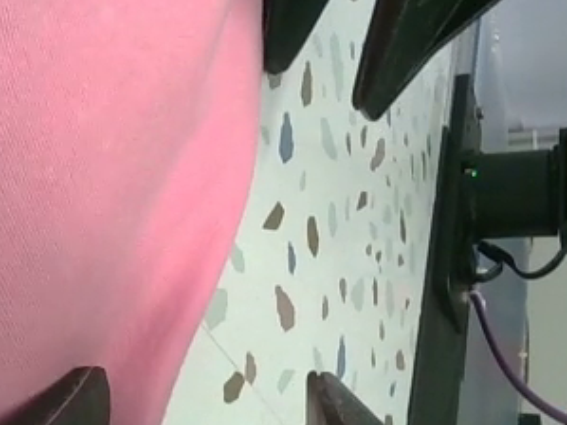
Quick one: how much further out is the point at (490, 268) than the point at (459, 217)? (Unit: cm)
Answer: 8.4
Is the distance from the camera to the point at (423, 232) greater than the distance to the point at (281, 76)?
Answer: yes
Where along the depth axis is the point at (440, 148), counting from the camera? (Unit: cm)
Answer: 53.3
From the viewpoint of this shot, is the point at (59, 291) under 8 centimeters away?
Answer: no
How much distance separates the camera from the point at (222, 110)? (Unit: cm)
Answer: 19.3
